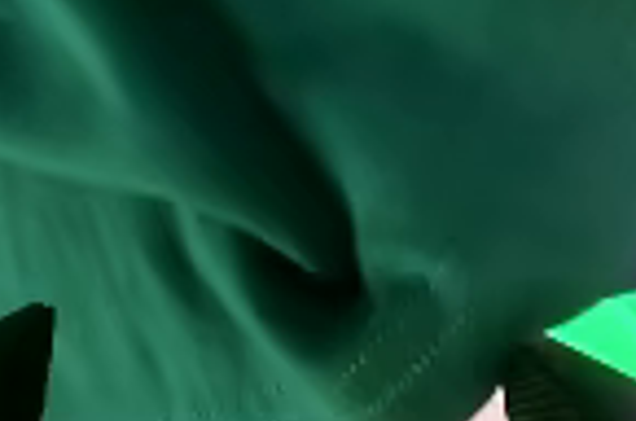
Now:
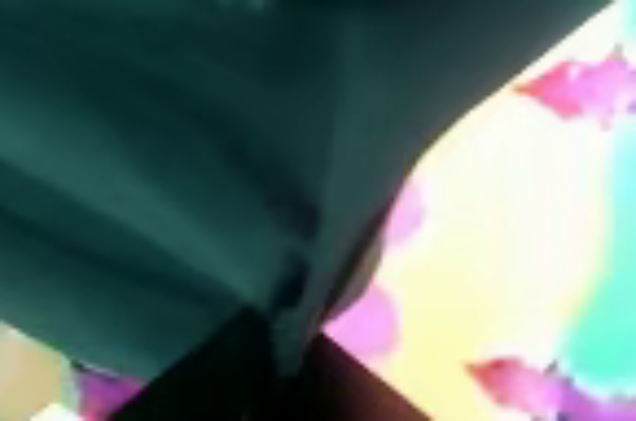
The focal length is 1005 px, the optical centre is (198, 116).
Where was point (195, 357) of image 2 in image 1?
on the gripper
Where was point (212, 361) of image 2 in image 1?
on the gripper
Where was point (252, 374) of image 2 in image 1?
on the gripper
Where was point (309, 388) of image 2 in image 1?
on the gripper
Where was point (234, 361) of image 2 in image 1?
on the gripper
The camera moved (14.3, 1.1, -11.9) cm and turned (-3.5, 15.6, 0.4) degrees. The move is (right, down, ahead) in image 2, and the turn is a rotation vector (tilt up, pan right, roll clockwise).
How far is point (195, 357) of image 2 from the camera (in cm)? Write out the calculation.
In image 1: it moves with the camera, so can't triangulate
Depth ≈ 13.7 cm
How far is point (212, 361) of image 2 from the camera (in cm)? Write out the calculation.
In image 1: it moves with the camera, so can't triangulate
Depth ≈ 13.6 cm
